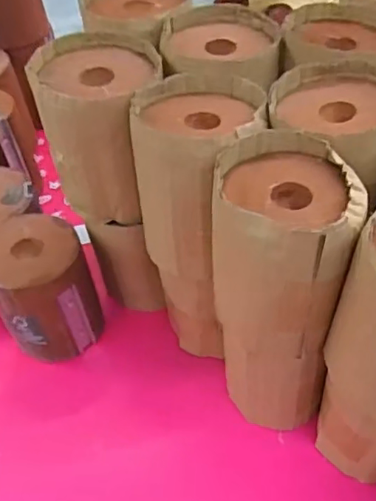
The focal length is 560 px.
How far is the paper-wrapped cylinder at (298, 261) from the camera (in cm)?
38.4
